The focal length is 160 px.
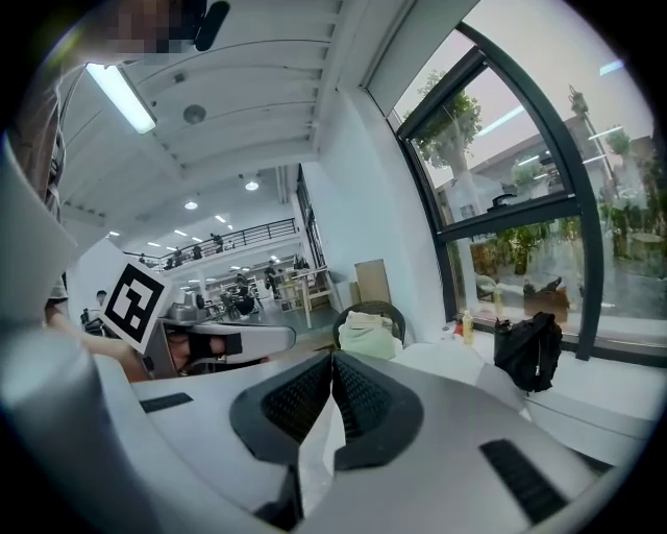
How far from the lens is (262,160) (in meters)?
1.743

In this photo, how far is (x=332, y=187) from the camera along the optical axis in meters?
1.905

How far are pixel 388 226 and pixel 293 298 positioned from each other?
2918mm

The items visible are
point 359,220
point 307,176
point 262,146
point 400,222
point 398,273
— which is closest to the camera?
point 400,222

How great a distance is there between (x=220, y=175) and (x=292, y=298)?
2.737m

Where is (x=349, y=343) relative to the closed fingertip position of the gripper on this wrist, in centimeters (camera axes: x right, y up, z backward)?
(11.9, -43.5, -89.8)

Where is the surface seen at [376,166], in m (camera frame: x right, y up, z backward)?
(0.314, 0.757, -0.987)

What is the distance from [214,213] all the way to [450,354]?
7.330m

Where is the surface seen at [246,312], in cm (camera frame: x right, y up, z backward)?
(-244.2, -115.4, -403.1)

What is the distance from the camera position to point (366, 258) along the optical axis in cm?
158.3

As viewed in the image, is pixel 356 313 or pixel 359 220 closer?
pixel 356 313

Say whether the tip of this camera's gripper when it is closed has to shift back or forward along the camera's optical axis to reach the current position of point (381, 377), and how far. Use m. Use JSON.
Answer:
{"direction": "back", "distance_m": 0.038}

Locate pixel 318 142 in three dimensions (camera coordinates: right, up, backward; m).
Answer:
(-0.203, 1.781, -1.805)

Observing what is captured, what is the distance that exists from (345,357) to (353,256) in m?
1.814

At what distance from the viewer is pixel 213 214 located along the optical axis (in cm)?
504.0

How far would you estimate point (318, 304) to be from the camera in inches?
122.72

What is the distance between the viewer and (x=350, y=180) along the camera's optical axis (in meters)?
1.424

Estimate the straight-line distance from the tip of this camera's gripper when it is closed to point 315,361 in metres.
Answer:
0.016

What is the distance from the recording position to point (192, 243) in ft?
17.457

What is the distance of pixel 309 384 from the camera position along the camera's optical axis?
0.259 feet

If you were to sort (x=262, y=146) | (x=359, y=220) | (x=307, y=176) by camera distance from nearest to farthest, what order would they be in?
(x=359, y=220) < (x=262, y=146) < (x=307, y=176)

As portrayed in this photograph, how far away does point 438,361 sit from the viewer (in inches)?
25.12

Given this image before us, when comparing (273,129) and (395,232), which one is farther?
(273,129)

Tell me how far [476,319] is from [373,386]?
1277 millimetres

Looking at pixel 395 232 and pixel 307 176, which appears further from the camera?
pixel 307 176

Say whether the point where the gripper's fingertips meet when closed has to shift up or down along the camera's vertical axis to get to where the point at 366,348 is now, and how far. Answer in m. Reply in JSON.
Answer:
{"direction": "down", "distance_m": 0.426}

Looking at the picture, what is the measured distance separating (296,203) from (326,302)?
4810 millimetres
